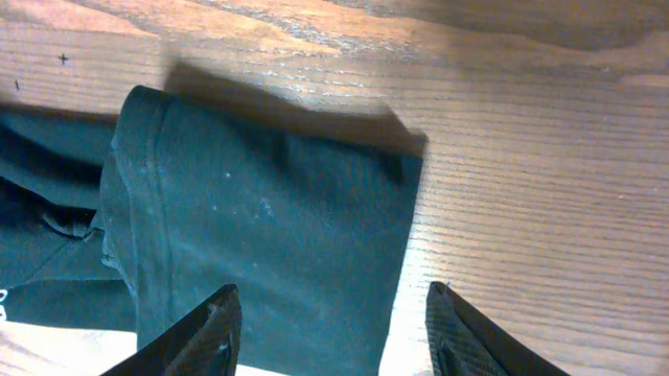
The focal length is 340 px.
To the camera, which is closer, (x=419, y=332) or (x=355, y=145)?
(x=355, y=145)

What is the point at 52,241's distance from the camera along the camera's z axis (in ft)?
0.71

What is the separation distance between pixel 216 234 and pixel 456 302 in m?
0.15

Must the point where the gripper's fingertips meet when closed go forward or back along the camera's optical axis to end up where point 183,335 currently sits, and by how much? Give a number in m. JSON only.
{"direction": "back", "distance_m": 0.030}

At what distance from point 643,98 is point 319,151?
0.16 m

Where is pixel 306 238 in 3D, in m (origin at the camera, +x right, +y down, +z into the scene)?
(-0.013, 0.029, 0.186)

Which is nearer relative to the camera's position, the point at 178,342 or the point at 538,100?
the point at 178,342

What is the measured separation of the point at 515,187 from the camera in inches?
7.20

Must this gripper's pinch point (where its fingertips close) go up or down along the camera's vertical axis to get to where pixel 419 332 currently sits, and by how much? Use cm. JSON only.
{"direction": "down", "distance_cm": 5.8}

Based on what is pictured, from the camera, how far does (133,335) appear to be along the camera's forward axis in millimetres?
246

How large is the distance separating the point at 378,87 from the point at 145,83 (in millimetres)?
133

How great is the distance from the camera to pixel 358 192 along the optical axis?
180 mm

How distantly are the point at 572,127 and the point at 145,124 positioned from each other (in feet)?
0.72

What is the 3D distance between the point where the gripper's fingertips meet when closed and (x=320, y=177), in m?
0.09

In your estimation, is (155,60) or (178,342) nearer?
(178,342)

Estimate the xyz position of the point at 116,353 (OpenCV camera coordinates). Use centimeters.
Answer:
(-16.2, 12.6, 25.3)

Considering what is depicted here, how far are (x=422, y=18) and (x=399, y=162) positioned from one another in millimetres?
72

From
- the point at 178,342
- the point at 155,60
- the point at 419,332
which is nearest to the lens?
the point at 178,342

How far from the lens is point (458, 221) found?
192mm

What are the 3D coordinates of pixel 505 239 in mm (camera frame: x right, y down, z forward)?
(99, 30, 192)

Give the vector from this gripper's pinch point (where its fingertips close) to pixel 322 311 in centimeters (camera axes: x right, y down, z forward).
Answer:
(-0.5, 3.9, 10.6)

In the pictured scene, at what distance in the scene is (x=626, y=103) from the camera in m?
0.17

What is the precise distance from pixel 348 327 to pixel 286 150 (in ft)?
0.36

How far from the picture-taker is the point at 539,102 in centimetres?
17.0

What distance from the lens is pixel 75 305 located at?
0.24 metres

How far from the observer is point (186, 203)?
184mm

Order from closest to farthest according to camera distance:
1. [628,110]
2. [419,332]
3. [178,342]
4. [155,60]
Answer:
[178,342] < [628,110] < [155,60] < [419,332]
